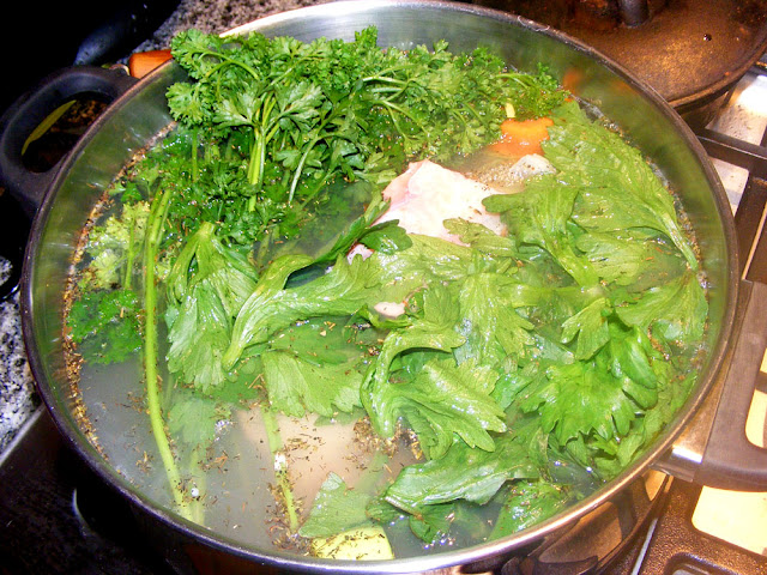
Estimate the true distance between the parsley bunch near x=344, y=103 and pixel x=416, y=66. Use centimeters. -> 4.5
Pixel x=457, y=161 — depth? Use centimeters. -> 43.7
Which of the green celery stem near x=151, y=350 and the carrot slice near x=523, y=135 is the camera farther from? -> carrot slice
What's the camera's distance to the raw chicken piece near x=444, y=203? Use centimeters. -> 41.0
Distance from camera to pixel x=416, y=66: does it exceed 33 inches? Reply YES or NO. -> NO.
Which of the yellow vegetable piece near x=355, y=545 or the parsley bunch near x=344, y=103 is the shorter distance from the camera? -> yellow vegetable piece
